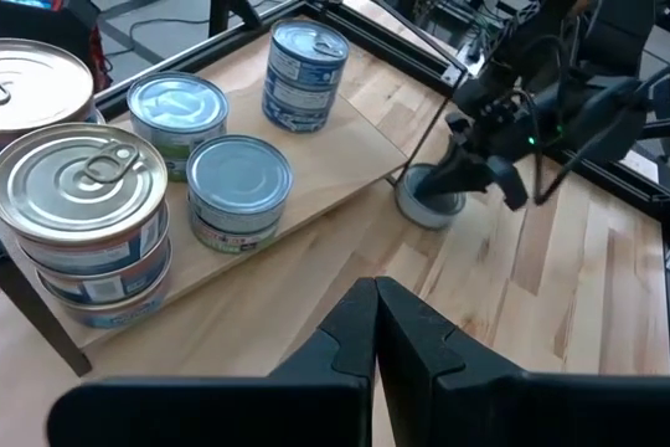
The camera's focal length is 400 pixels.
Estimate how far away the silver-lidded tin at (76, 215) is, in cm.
23.9
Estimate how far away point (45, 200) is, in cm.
21.6
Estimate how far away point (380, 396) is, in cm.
37.0
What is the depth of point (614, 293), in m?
0.536
